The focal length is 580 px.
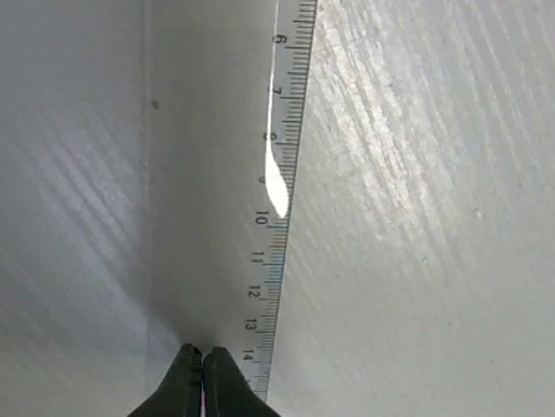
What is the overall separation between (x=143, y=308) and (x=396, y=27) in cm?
8.4

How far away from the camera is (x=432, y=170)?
13.2 cm

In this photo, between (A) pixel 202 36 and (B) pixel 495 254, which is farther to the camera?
(B) pixel 495 254

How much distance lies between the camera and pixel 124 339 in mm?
143

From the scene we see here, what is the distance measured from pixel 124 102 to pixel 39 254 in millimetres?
42

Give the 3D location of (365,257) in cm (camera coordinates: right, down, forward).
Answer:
(2.1, 1.2, 14.0)

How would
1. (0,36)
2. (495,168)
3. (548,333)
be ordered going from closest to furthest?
(0,36)
(495,168)
(548,333)

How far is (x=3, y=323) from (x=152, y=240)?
1.81 inches

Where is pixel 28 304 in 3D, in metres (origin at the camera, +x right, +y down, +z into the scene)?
(-0.062, 0.024, 0.136)

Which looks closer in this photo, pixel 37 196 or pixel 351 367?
pixel 37 196

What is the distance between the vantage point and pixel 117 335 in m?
0.143

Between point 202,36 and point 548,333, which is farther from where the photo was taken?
point 548,333

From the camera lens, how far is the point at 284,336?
0.147 m

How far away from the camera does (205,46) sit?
117 millimetres

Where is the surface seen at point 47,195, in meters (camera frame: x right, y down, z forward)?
(-0.051, -0.003, 0.126)

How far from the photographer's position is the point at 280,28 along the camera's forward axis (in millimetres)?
117

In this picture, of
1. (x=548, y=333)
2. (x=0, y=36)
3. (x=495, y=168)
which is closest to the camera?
(x=0, y=36)

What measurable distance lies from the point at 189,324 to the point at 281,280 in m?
0.026

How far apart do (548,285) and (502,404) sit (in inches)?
1.52

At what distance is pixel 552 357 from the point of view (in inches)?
6.20

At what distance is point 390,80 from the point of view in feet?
0.404

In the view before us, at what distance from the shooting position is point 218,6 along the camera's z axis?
0.374 feet
